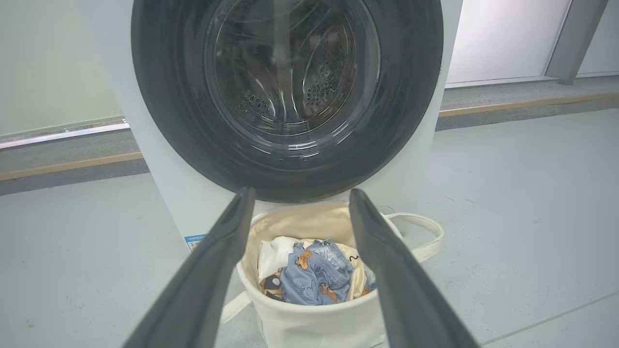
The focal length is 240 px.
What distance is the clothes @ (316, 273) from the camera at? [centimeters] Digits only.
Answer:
42.9
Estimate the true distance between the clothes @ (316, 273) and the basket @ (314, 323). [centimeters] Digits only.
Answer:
9.2
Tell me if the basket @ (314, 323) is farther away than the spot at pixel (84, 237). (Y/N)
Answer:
N
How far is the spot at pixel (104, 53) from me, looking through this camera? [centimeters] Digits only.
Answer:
33.5
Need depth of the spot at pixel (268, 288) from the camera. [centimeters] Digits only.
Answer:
41.6
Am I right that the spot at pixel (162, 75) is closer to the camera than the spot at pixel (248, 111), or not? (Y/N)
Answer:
Y
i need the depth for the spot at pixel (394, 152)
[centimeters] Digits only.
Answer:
46.8
